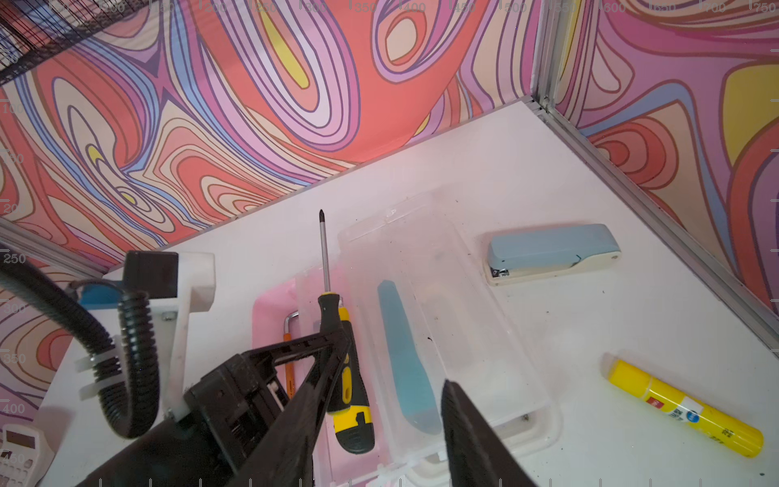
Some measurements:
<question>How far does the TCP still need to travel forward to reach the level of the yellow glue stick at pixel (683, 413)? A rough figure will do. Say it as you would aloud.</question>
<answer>Nine centimetres</answer>
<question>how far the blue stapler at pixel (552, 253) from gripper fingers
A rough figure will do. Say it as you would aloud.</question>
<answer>Thirty-two centimetres</answer>
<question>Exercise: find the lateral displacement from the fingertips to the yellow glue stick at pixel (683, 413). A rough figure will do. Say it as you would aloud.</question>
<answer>Twenty-eight centimetres right</answer>
